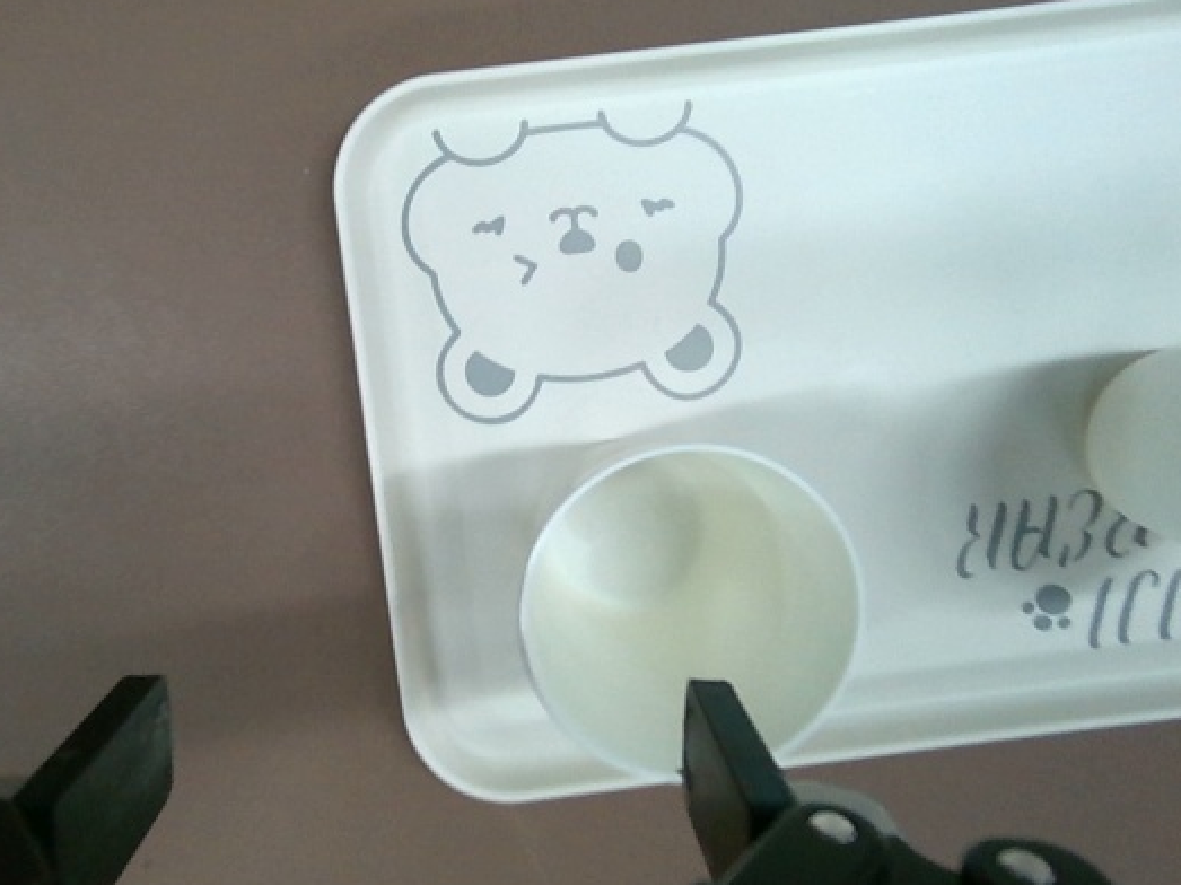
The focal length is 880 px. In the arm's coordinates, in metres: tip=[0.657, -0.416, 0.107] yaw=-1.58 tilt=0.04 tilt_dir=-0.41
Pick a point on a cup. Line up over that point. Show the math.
Cup: pixel (1143, 414)
Going straight down, the gripper lands at: (443, 577)
Offset right in the picture ≈ 0.205 m
Offset up in the picture ≈ 0.050 m
Picture right, in the arm's axes = (cos(yaw), sin(yaw)) = (cos(-1.58), sin(-1.58)) = (-0.009, -1.000)
Picture up, in the arm's axes = (-sin(yaw), cos(yaw)) = (1.000, -0.009)
Move = offset right × picture right + offset up × picture up = 0.205 × (-0.009, -1.000) + 0.050 × (1.000, -0.009) = (0.048, -0.205) m
Target = tip + move = (0.657, -0.416) + (0.048, -0.205) = (0.705, -0.621) m
Distance to move = √(0.048² + (-0.205)²) = 0.211 m
Already lined up (within 0.02 m)? 0.211 ≥ 0.02, so no
